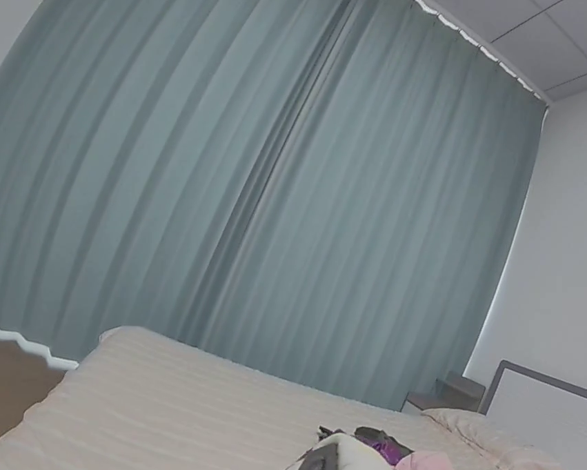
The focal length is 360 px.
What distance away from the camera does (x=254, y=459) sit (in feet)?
2.471

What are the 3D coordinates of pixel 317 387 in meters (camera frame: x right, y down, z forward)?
(0.123, 0.849, 1.885)

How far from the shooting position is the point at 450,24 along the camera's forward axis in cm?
217.8

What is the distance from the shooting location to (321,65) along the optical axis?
1945 mm

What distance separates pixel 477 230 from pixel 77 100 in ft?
8.088

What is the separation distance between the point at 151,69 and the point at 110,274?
1.064 metres

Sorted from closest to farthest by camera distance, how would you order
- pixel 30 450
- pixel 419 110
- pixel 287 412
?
pixel 30 450 < pixel 287 412 < pixel 419 110

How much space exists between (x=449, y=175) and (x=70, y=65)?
7.437 feet

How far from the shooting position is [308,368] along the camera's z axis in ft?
6.170

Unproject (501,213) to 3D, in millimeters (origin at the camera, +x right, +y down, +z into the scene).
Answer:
(1428, -168, 2214)

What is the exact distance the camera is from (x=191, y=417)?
0.853 meters

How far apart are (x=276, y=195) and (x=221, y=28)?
3.226 feet

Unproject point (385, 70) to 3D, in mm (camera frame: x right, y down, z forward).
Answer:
(537, -1011, 2040)

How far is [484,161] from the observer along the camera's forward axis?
86.05 inches

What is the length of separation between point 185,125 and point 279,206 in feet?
2.095

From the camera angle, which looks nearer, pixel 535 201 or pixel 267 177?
pixel 267 177

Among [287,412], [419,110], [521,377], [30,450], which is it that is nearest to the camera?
[30,450]

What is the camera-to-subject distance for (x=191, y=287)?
176.8 cm

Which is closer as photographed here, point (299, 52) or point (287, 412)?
point (287, 412)

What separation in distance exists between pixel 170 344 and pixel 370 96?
5.560ft

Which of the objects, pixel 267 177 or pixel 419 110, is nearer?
pixel 267 177

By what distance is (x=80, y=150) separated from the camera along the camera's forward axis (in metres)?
1.683

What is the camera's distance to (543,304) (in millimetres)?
1749
